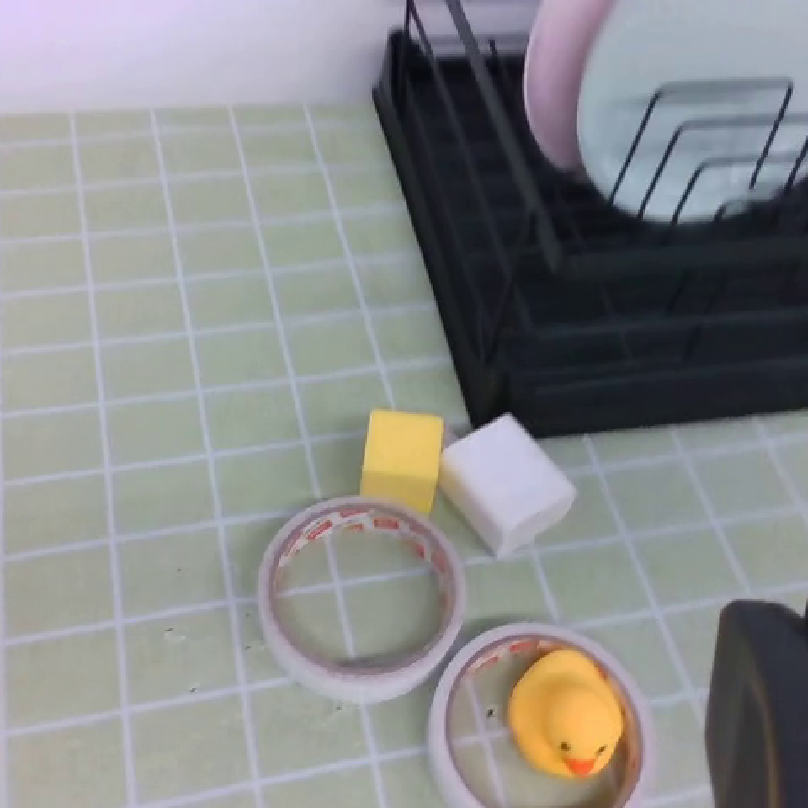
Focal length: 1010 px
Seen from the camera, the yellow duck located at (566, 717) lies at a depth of 41.1 cm.
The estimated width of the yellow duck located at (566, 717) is 5.0 cm.
